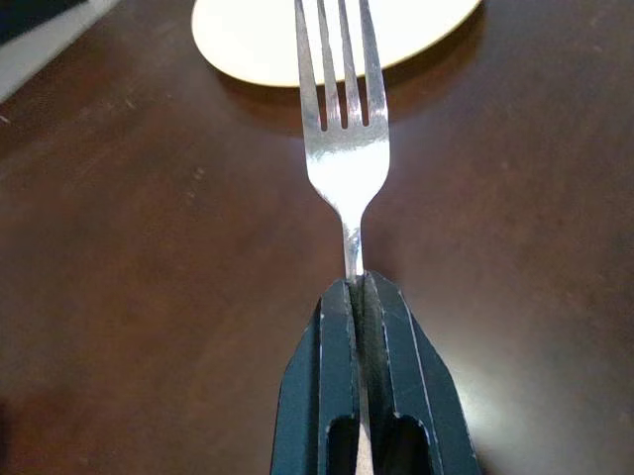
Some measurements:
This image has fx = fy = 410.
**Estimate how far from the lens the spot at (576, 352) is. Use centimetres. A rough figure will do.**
15 centimetres

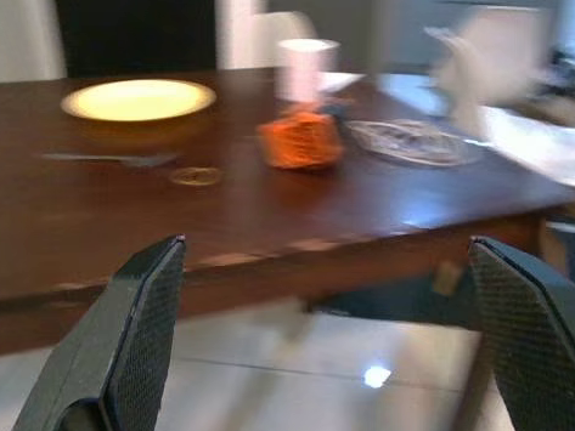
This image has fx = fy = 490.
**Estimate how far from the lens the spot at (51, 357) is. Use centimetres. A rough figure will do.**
7 centimetres

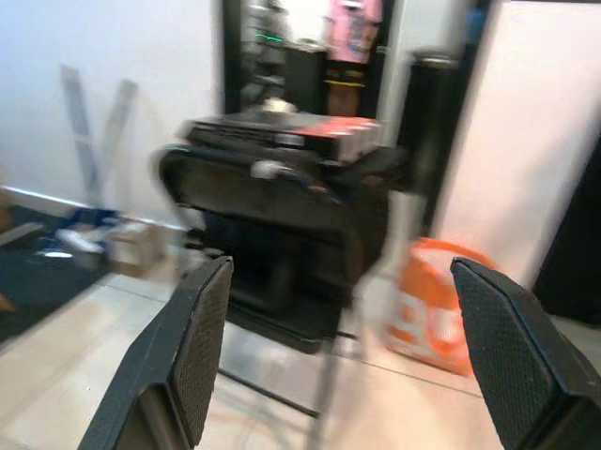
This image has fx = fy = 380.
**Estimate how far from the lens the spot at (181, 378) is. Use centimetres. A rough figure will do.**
7 centimetres

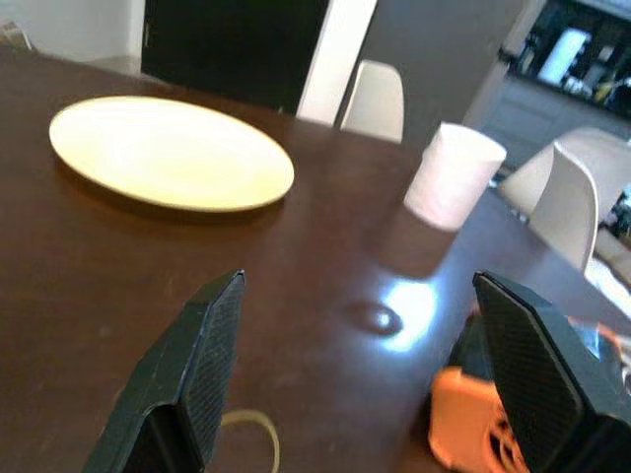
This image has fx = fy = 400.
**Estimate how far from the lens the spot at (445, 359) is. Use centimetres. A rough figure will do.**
27 centimetres

